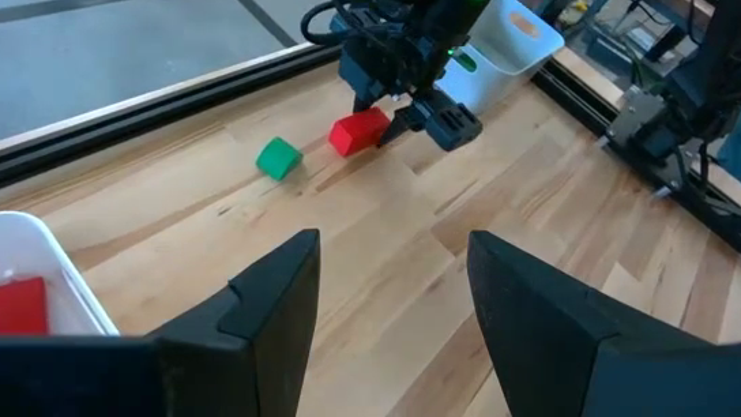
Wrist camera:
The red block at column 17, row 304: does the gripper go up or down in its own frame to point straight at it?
Down.

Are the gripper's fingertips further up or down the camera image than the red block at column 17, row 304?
Up.

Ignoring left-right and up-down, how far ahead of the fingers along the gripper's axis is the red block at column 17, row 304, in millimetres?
Around 137 millimetres.

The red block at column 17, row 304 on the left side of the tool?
Yes.

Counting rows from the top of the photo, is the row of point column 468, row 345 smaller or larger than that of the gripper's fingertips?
Larger.

